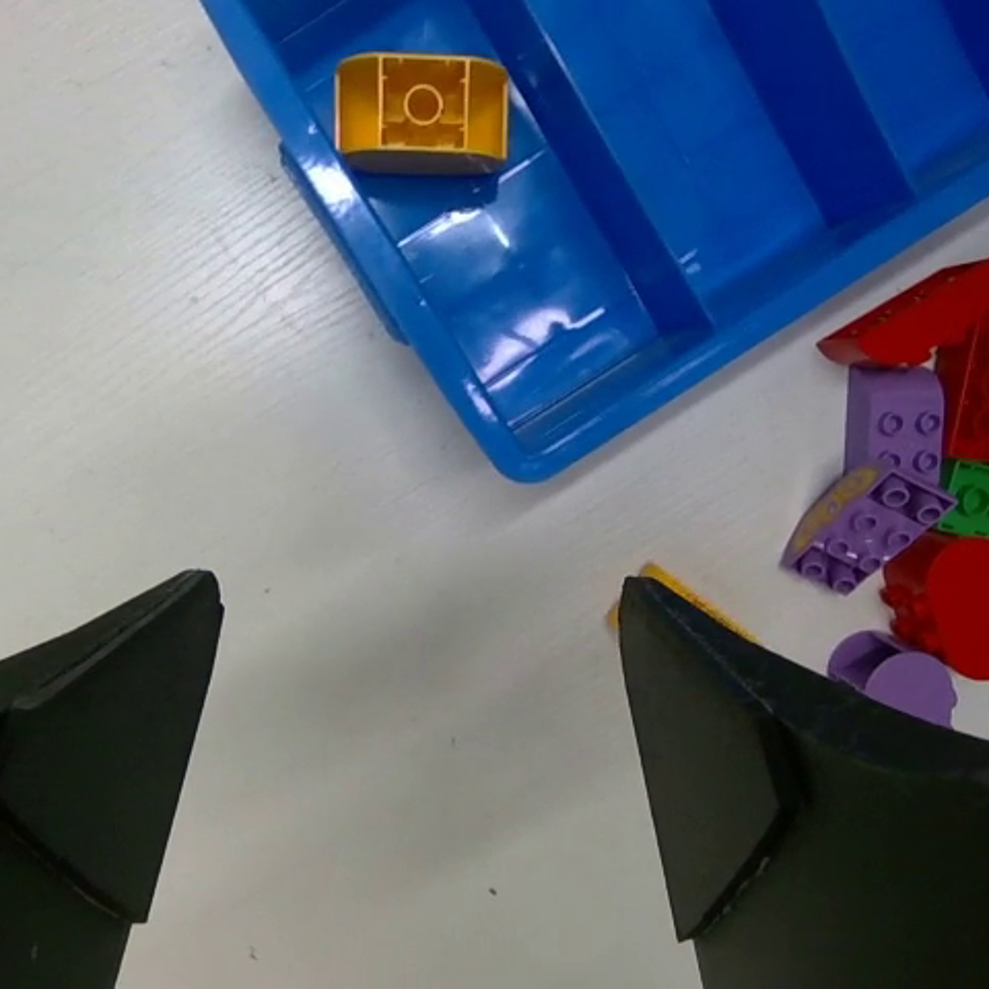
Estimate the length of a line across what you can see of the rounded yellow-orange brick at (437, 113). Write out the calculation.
Actual span: about 6.5 cm
Endpoints: (331, 110), (508, 116)
Span in the image = sqrt((508 - 331)^2 + (116 - 110)^2) = 177 px
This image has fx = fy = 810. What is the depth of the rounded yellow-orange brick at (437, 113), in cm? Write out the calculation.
Depth = focal length * actual span / span in the image = 810 * 6.5 / 177 = 29.7 cm
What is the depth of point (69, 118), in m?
0.319
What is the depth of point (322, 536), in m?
0.347
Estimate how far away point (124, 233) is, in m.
0.326
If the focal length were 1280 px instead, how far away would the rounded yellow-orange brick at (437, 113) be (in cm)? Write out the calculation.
Depth = focal length * actual span / span in the image = 1280 * 6.5 / 177 = 47.0 cm
